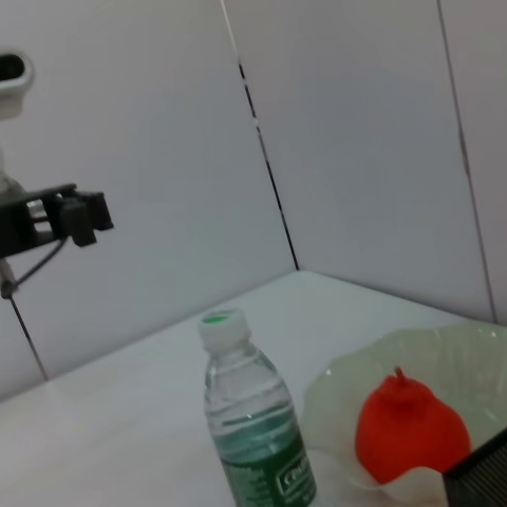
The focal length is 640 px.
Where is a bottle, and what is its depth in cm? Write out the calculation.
Location: (254, 430)
Endpoints: (208, 425), (291, 401)
Size in the image = sqrt((291 - 208)^2 + (425 - 401)^2) = 86 px
True size ≈ 5.8 cm
Depth = focal length * true size / size in the image = 640 * 5.8 / 86 = 43.2 cm
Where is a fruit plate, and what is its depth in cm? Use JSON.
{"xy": [493, 372], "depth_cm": 55.2}
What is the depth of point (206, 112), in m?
0.919
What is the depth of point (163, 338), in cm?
89.5
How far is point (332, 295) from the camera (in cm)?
88.9
